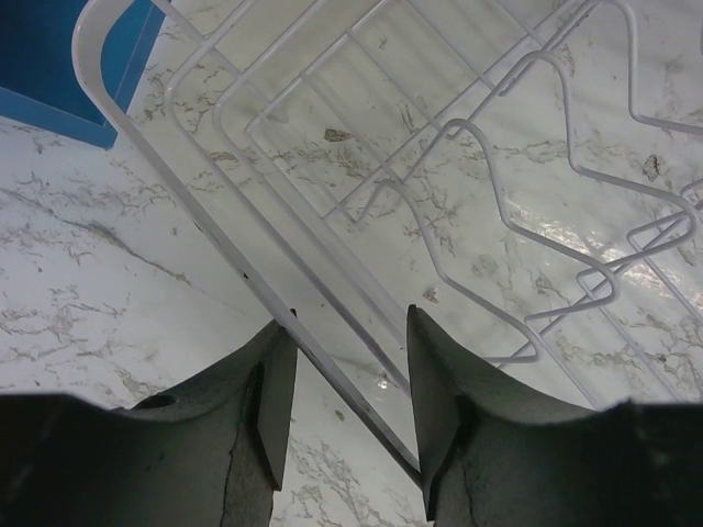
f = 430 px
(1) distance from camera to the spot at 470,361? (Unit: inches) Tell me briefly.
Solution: The distance between the lens and the spot at 470,361 is 3.8in.
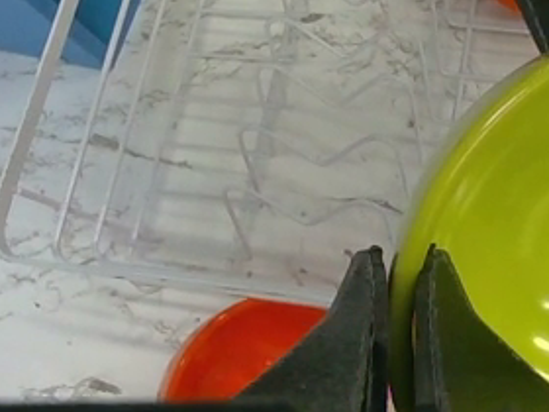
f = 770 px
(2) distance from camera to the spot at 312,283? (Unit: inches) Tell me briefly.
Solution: The distance between the lens and the spot at 312,283 is 17.3in.
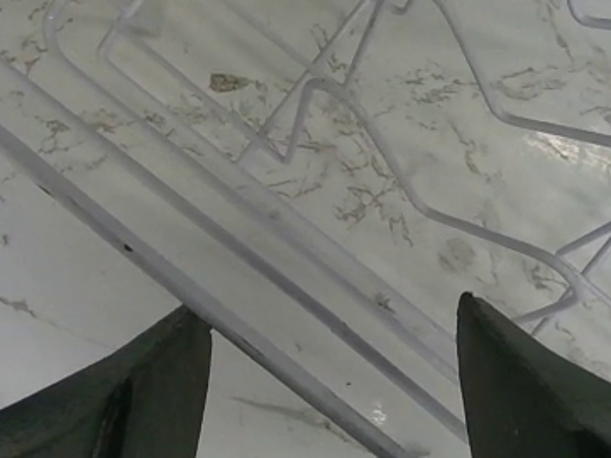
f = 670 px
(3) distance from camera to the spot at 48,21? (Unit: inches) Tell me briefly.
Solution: The distance between the lens and the spot at 48,21 is 10.3in.
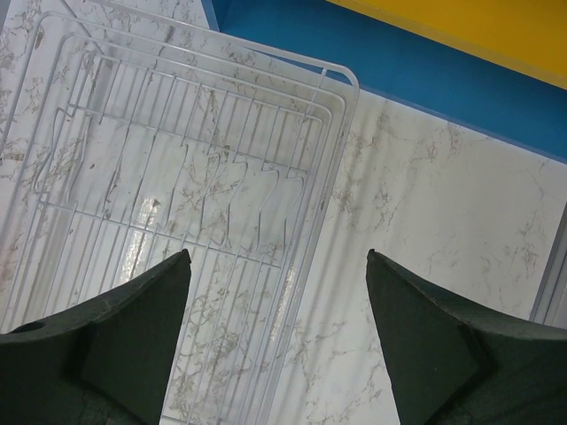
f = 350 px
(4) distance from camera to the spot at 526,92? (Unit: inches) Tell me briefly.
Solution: The distance between the lens and the spot at 526,92 is 15.8in.
